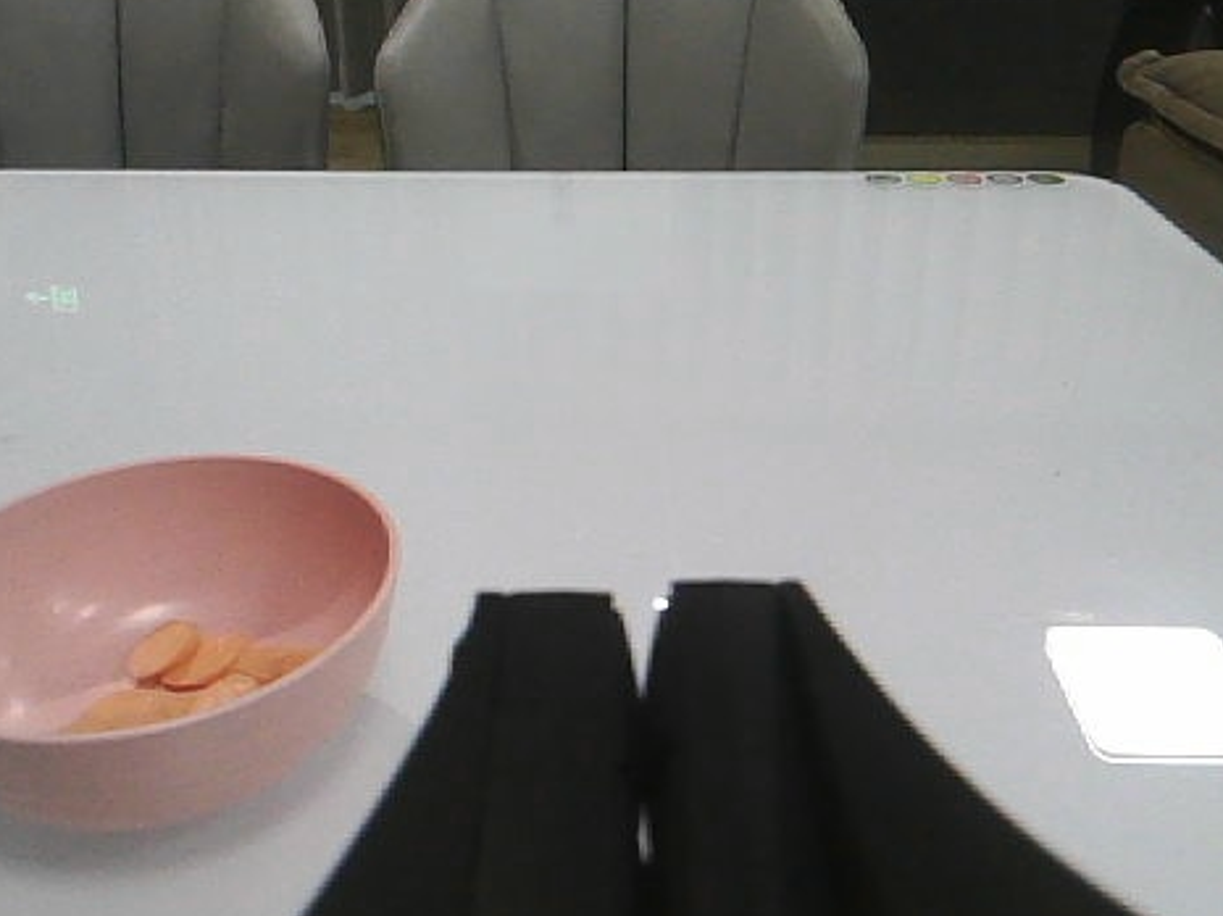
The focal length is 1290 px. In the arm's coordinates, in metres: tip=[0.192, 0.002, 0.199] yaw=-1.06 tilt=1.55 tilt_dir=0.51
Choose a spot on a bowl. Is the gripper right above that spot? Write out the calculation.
Bowl: at (14, 625)
Where the gripper would land: (643, 686)
Offset right in the image ≈ -0.188 m
Offset up in the image ≈ 0.226 m
Image right, in the arm's axes = (cos(yaw), sin(yaw)) = (cos(-1.06), sin(-1.06)) = (0.489, -0.872)
Image up, in the arm's axes = (-sin(yaw), cos(yaw)) = (0.872, 0.489)
Move = offset right × image right + offset up × image up = -0.188 × (0.489, -0.872) + 0.226 × (0.872, 0.489) = (0.105, 0.274) m
Goal = tip + move = (0.192, 0.002) + (0.105, 0.274) = (0.297, 0.276) m
Distance to move = √(0.105² + 0.274²) = 0.293 m
Lined up (within 0.02 m)? 0.293 ≥ 0.02, so no
